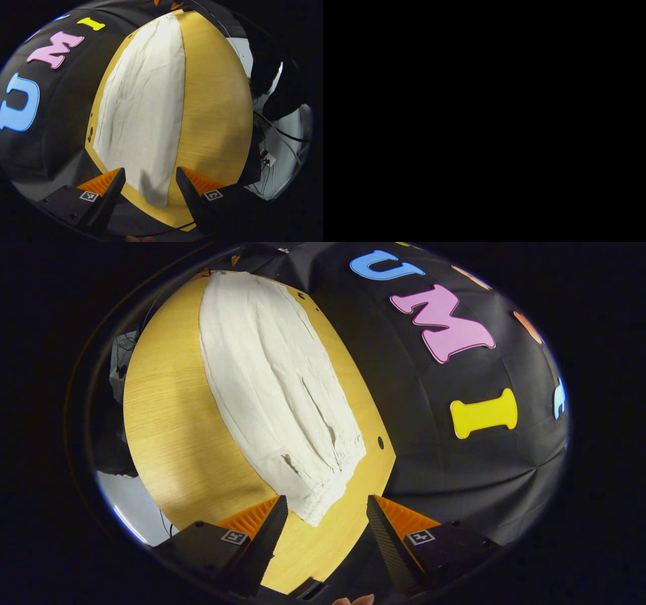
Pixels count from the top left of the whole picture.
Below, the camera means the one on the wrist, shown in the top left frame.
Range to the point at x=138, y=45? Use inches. 12.7 in.
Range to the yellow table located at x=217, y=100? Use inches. 5.1 in.
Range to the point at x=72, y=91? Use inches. 17.1 in.
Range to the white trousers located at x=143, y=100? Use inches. 9.0 in.
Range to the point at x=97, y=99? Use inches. 21.8 in.
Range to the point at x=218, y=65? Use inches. 5.3 in.
